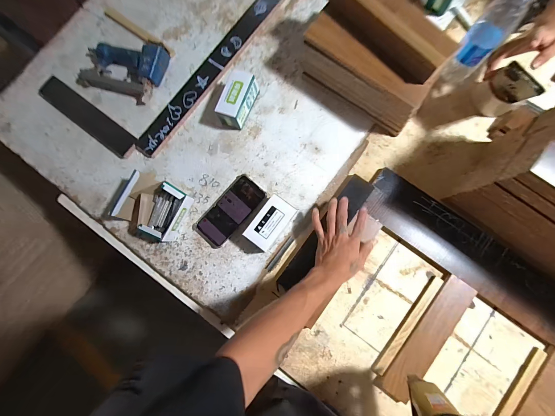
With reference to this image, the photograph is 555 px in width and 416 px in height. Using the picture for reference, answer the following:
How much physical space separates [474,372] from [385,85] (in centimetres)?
60.5

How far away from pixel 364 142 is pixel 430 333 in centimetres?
43.1

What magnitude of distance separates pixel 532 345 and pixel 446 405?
1.088 ft

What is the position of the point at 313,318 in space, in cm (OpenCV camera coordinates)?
(7.5, 23.1, 52.5)

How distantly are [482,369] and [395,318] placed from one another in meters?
0.194

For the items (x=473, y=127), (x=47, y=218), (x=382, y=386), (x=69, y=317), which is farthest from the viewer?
(x=69, y=317)

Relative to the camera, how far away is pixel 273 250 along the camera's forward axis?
0.561m

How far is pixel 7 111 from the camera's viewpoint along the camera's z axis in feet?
2.138

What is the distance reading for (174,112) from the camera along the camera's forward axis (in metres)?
0.606

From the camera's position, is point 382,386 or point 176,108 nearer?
point 382,386

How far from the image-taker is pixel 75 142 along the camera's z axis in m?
0.636

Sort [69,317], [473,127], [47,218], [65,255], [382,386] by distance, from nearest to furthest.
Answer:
[382,386]
[473,127]
[47,218]
[65,255]
[69,317]

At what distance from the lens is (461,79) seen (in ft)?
1.927

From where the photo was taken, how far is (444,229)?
1.782ft

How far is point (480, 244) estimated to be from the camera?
1.753 ft

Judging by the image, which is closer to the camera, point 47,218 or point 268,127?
point 268,127

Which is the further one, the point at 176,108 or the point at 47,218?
the point at 47,218

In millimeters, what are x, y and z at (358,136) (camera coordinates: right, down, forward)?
(191, -169, 592)

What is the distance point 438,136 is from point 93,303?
157.0cm

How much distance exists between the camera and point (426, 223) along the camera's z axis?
548mm

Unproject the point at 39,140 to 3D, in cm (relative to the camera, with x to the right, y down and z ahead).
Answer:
(-59.7, -16.9, 63.3)

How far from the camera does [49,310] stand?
1053 mm

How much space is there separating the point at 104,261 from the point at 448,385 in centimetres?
135.2
